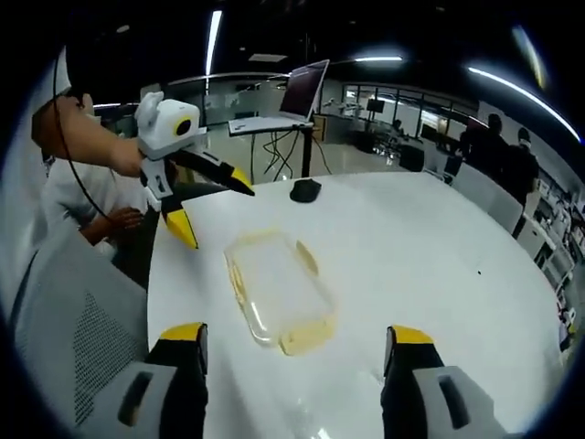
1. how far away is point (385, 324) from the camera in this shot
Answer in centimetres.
20.9 cm
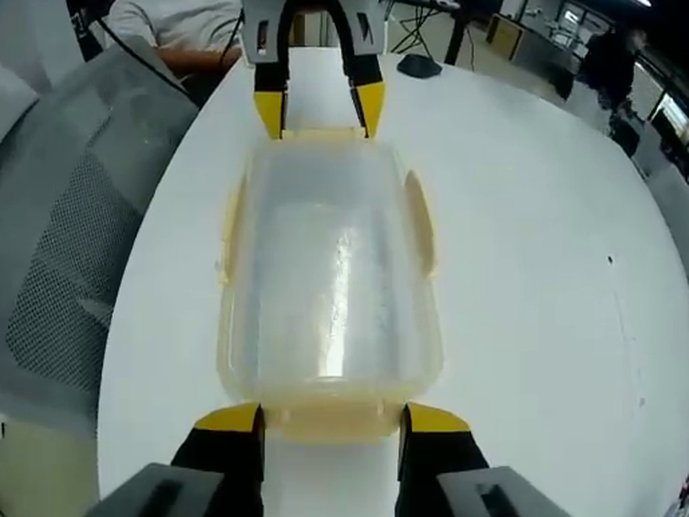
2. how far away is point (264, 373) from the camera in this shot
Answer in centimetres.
16.5 cm
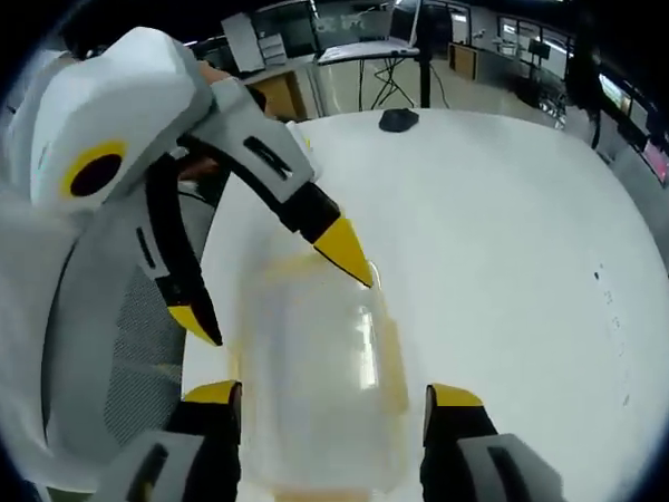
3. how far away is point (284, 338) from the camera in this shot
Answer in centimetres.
22.3 cm
